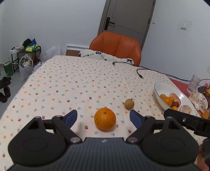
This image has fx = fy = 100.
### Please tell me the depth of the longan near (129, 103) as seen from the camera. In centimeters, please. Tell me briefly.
Looking through the camera, the longan near (129, 103) is about 23.0 cm away.

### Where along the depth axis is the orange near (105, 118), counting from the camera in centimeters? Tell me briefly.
Looking through the camera, the orange near (105, 118) is about 16.2 cm away.

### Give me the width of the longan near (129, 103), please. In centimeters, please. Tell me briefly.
The longan near (129, 103) is roughly 2.7 cm across.

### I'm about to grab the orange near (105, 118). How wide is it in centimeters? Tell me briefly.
The real width of the orange near (105, 118) is roughly 4.0 cm.

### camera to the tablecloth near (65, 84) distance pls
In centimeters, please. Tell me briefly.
The estimated depth of the tablecloth near (65, 84) from the camera is 26.5 cm.

